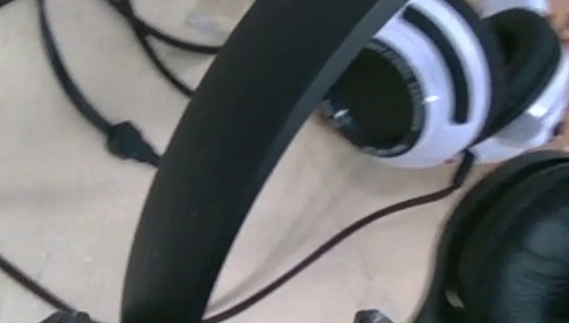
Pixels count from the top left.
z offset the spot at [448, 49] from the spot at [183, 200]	22.8 cm
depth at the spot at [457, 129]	35.3 cm
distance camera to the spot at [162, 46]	34.2 cm
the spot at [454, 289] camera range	20.7 cm
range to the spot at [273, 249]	38.4 cm
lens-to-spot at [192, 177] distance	10.9 cm
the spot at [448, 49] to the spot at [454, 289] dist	16.1 cm
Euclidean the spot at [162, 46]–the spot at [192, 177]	24.4 cm
